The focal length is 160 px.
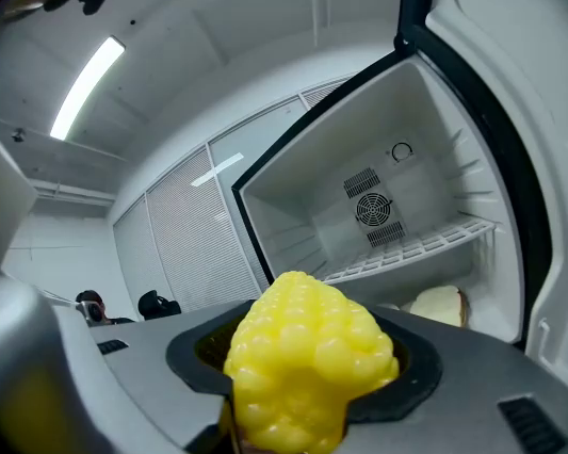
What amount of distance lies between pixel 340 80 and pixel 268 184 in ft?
5.860

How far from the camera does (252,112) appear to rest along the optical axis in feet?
4.692

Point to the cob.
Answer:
(309, 375)

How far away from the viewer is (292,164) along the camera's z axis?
0.289 metres

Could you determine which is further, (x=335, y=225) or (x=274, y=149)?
(x=335, y=225)

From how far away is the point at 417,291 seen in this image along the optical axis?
28.6cm

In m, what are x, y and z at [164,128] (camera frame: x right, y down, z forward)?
(-1.679, -1.342, 1.781)

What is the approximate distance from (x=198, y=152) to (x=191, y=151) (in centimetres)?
10.9

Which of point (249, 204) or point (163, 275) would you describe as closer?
point (249, 204)

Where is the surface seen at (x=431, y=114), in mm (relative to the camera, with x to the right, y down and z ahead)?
(205, -163, 146)

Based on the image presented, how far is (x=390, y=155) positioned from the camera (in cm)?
30.1

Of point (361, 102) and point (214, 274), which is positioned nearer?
point (361, 102)

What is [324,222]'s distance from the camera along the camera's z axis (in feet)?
1.436

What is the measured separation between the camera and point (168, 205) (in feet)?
5.508

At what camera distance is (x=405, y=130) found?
0.840 feet

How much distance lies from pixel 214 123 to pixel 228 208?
101.7 cm

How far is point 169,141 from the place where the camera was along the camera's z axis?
1731mm

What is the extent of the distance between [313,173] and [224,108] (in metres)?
1.865
